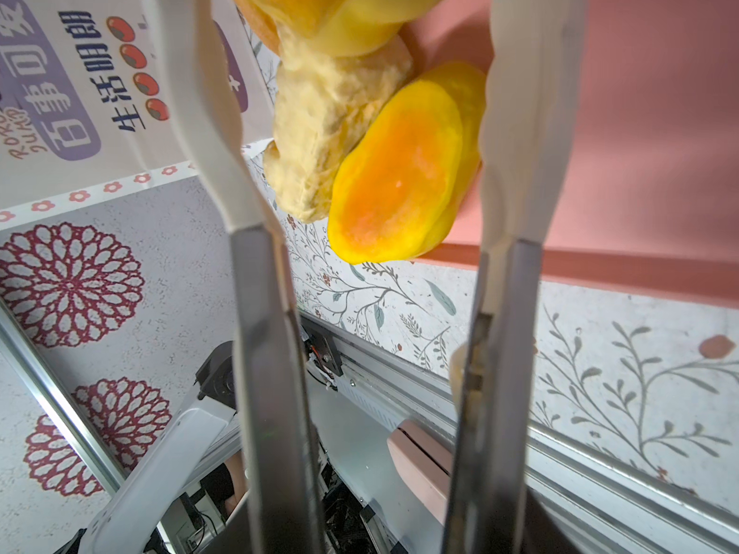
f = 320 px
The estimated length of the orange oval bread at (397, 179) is 10.4 cm.
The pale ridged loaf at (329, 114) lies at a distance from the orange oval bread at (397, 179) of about 3.8 cm.
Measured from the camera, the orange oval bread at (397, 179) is 14.1 cm away.
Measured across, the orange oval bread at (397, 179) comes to 5.5 cm.
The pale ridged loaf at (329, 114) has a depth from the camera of 13.3 cm.
